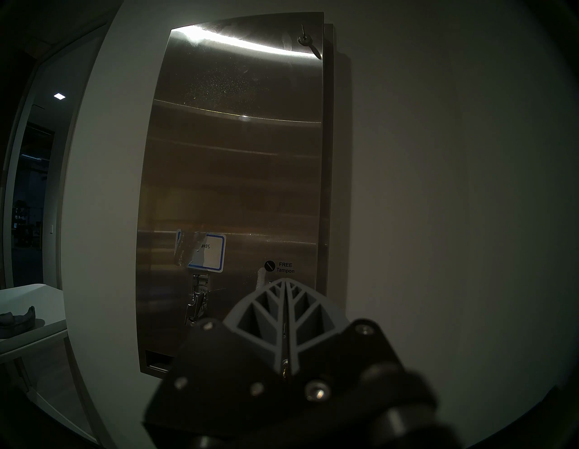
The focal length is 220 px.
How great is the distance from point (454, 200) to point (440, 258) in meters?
0.105

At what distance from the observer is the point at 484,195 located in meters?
0.346

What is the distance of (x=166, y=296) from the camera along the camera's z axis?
0.342m

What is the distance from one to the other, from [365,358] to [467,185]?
430mm

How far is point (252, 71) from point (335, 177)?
226 mm

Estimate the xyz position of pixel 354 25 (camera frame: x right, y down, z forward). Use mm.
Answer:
(140, -406, 385)

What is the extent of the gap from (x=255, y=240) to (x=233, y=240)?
0.108 feet

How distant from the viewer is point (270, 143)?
332 millimetres

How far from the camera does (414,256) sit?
357 millimetres

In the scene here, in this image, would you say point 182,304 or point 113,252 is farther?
point 113,252

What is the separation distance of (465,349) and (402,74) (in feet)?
1.733

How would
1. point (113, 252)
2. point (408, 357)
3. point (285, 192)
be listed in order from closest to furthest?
1. point (285, 192)
2. point (408, 357)
3. point (113, 252)

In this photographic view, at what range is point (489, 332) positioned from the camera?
13.05 inches

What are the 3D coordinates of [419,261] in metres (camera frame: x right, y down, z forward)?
(0.228, 0.066, 0.356)

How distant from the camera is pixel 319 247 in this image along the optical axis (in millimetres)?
325

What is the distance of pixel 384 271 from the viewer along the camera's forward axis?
36.2 cm

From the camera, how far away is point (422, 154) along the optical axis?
14.28 inches

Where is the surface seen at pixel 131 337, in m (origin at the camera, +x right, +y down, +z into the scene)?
(-0.323, 0.240, 0.406)

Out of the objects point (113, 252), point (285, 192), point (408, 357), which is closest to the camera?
point (285, 192)

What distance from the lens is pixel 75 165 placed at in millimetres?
444

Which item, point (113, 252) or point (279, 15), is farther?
point (113, 252)

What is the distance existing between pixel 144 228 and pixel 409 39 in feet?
2.047
